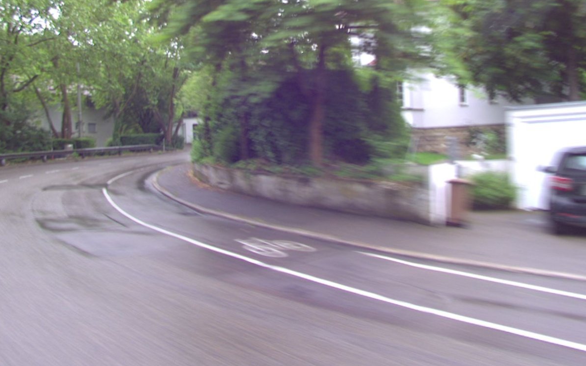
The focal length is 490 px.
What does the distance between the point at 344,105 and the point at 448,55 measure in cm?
309

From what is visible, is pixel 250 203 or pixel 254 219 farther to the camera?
pixel 250 203

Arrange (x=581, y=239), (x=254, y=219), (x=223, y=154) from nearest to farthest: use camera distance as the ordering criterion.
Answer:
(x=581, y=239) < (x=254, y=219) < (x=223, y=154)

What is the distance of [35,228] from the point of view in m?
9.70

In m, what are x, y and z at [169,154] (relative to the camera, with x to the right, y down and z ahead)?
(-11.43, -2.59, 45.00)

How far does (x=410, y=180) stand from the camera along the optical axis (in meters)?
9.95

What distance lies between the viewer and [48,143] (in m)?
36.3

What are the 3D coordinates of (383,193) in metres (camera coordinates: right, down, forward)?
(1.83, 0.20, 10.17)

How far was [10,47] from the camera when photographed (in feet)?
102

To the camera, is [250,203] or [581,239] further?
[250,203]

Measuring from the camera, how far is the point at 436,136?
2467cm

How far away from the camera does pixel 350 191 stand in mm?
10739

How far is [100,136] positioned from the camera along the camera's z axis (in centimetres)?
5908

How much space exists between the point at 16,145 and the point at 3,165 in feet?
21.8

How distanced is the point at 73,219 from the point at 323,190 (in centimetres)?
560

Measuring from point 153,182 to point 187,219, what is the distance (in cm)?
852

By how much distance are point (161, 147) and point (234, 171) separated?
119ft

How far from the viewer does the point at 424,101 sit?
2474 centimetres

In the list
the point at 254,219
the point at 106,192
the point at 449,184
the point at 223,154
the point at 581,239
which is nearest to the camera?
the point at 581,239

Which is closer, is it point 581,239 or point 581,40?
point 581,239

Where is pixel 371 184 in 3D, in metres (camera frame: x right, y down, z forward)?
(1.61, 0.02, 10.30)

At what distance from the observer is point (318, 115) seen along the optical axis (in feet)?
39.0

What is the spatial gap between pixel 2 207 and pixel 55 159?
86.9 feet
